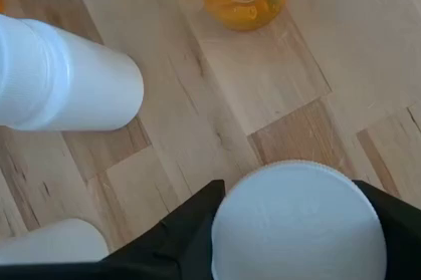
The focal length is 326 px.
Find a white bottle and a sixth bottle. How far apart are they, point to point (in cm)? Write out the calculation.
White bottle: pixel (35, 71), depth ≈ 10.1 cm
Sixth bottle: pixel (295, 232), depth ≈ 8.0 cm
Gap across the image ≈ 9.0 cm
Depth gap = 10.1 - 8.0 = 2.1 cm
Distance = √(gap across the image² + depth gap²) = √(9.0² + 2.1²) = 9.2 cm
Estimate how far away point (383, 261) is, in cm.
7.9
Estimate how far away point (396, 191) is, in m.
0.14
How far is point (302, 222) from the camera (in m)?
0.08
